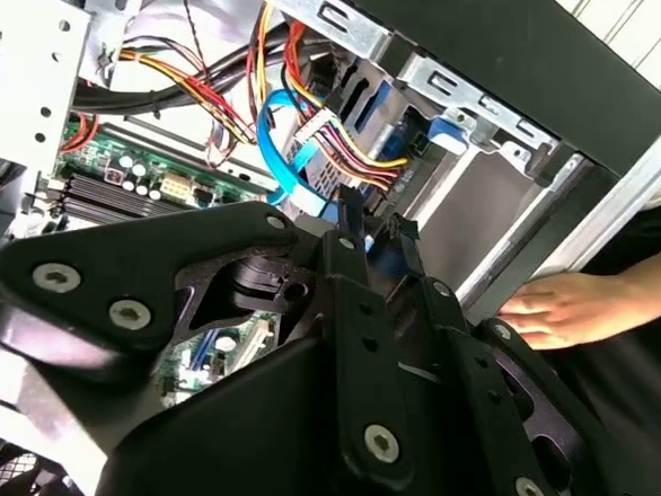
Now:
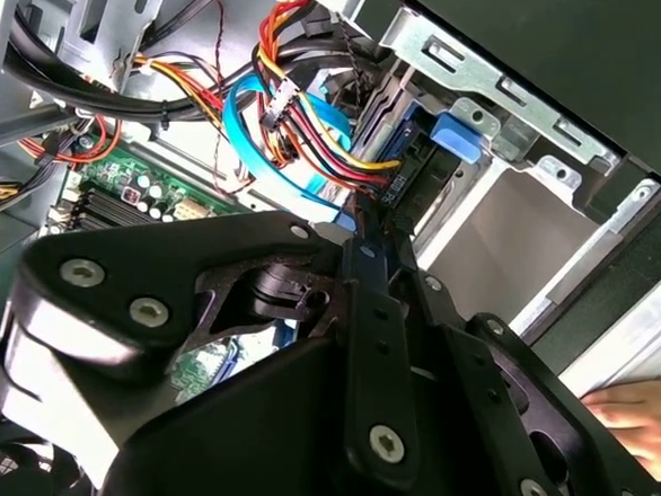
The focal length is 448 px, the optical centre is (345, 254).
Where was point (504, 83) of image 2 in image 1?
[484, 100]
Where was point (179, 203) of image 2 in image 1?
[164, 178]
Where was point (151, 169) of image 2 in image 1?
[130, 148]
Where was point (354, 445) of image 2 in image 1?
on the gripper
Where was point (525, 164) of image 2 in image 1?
[491, 146]
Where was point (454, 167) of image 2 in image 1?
[442, 155]
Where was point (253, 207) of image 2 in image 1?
[231, 173]
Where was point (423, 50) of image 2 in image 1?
[428, 81]
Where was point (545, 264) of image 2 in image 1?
[499, 210]
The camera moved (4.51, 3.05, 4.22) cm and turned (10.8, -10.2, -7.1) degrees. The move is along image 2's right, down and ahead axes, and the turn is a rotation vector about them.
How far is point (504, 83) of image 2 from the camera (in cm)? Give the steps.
Match in image 1: (484, 100)
Lens distortion: small
With the camera's turn undone = (484, 100) rotated by (-10.8, 10.2, 7.1) degrees = (583, 205)
Disparity in y = 205 - 83 = 122 px
Pixels from centre = 205 - 254 = -49 px
Depth = (focal length · move down - pixels from centre · move ahead) / disparity = (448 · 3.05 - (-49) · 4.22) / 122 = (1366.4 - (-206.78)) / 122 = 1573.18 / 122 = 12.9 cm
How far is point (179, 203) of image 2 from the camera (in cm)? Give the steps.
Match in image 1: (164, 178)
Lens distortion: small
With the camera's turn undone = (164, 178) rotated by (-10.8, 10.2, 7.1) degrees = (258, 249)
Disparity in x = 258 - 179 = 79 px
Pixels from centre = 258 - 345 = -87 px
Depth = (focal length · move right - pixels from centre · move ahead) / disparity = (448 · 4.51 - (-87) · 4.22) / 79 = (2020.48 - (-367.14)) / 79 = 2387.62 / 79 = 30.2 cm
